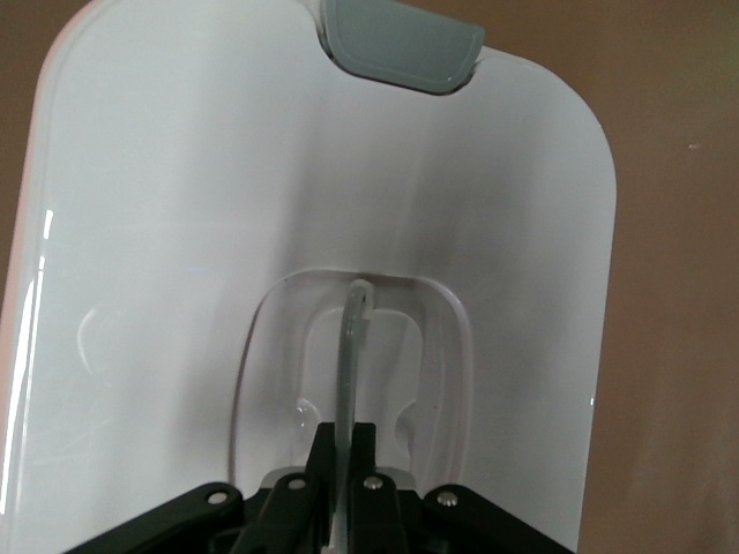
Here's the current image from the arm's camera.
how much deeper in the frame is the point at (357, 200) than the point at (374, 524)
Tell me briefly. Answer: 3.6 in more distance.
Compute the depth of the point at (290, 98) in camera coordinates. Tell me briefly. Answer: Close to 7.0 in.
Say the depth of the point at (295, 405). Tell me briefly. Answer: 7.3 in or so.
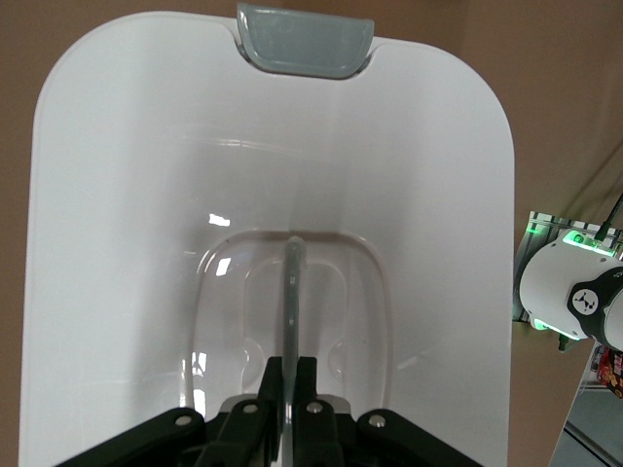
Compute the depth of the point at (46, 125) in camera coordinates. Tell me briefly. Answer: Close to 6.2 in.
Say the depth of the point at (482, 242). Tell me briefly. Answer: 7.8 in or so.
